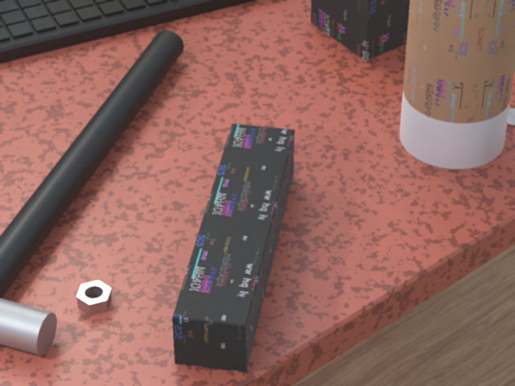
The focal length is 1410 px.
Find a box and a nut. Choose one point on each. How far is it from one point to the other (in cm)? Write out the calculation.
Box: pixel (234, 250), depth ~ 86.7 cm
Nut: pixel (94, 292), depth ~ 89.0 cm
Difference in the image plane ~ 9.3 cm
Depth difference = 89.0 - 86.7 = 2.3 cm
Straight-line distance = sqrt(difference in the image plane**2 + depth difference**2) = sqrt(9.3**2 + 2.3**2) = 9.6 cm
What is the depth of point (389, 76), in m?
1.086
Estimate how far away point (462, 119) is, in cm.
96.9
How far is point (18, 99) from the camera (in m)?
1.062
